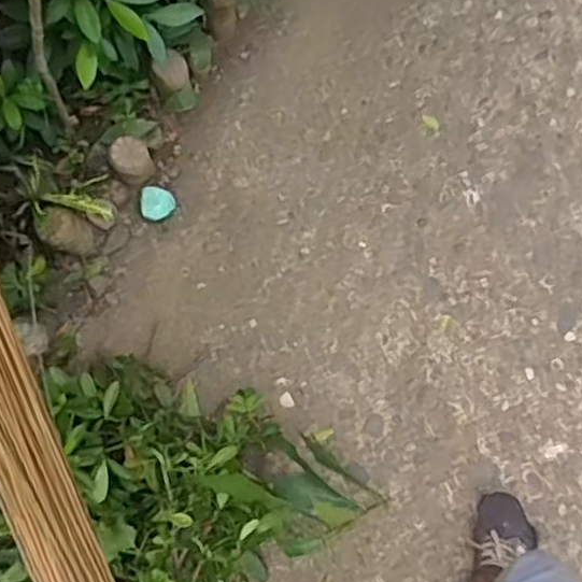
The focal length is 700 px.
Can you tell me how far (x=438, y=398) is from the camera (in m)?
1.38

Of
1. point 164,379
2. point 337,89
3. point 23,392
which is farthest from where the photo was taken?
point 337,89

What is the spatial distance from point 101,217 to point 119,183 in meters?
0.08

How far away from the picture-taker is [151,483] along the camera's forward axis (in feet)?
4.04

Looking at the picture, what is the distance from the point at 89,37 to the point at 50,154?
321mm

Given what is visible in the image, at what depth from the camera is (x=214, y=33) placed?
1521 mm

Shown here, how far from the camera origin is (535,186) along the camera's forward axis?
4.886 ft

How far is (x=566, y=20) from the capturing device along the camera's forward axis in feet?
5.14

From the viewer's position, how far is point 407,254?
1446mm

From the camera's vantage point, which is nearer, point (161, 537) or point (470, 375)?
point (161, 537)

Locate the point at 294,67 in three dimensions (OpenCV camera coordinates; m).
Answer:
(0.007, -0.496, 1.550)

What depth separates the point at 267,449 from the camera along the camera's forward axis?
4.347ft

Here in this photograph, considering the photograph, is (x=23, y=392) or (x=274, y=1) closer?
(x=23, y=392)

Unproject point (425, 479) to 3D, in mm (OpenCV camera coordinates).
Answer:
(259, 363, 1343)

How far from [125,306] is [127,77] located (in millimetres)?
452

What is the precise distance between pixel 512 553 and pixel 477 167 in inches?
30.46

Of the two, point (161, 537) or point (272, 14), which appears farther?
point (272, 14)

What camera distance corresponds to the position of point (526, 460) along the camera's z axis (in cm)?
134.2

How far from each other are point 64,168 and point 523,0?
1079 millimetres

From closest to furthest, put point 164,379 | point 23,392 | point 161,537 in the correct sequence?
point 23,392, point 161,537, point 164,379

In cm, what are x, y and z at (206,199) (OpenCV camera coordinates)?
(-18.0, -19.4, 148.5)

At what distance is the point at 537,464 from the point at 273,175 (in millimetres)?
784

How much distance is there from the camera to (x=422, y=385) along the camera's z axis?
1.39m
